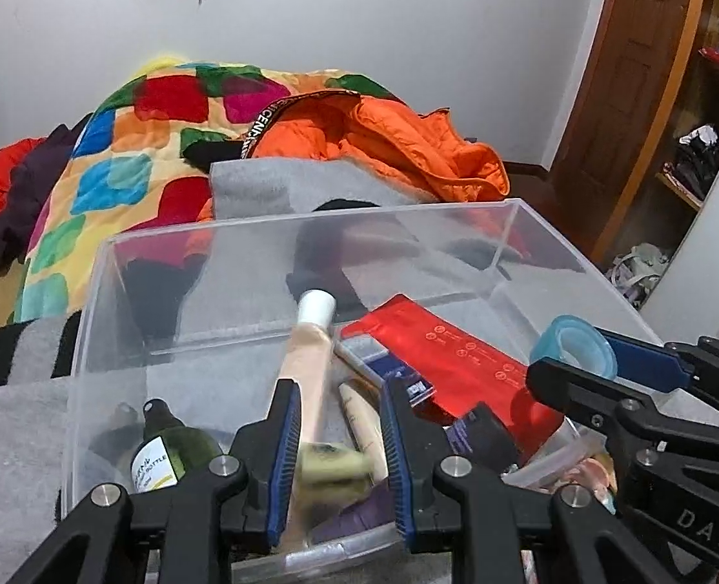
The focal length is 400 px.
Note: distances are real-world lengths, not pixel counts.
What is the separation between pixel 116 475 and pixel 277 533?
8.8cm

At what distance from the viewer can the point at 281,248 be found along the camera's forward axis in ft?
0.672

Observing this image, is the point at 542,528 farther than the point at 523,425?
No

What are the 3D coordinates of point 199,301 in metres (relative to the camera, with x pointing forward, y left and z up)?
(0.206, 0.088, -0.005)

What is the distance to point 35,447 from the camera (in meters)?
0.141

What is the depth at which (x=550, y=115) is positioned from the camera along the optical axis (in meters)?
2.052

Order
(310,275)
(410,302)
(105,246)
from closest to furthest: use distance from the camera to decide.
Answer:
(105,246) < (310,275) < (410,302)

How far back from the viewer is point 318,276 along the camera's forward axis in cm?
22.6

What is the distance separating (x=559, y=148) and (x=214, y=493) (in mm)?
2571

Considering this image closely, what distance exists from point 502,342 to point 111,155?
63.2 centimetres

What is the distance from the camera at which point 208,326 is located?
219mm

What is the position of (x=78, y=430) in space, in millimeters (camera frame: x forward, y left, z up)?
(94, 86, -43)

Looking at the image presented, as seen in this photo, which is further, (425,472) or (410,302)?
(410,302)

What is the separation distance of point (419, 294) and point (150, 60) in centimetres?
157.8

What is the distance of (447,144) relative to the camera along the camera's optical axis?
0.620 metres

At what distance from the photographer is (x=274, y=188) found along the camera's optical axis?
1.142ft

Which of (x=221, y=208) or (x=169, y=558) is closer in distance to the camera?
(x=169, y=558)

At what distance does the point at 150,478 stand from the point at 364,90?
0.896 metres

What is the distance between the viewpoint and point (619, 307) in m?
0.181

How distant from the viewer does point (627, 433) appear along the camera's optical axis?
0.096 metres

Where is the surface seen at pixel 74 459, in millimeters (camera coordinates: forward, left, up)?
(86, 83, -49)

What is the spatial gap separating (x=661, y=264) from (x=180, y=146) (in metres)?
1.643

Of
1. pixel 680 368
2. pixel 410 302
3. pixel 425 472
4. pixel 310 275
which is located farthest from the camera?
pixel 410 302
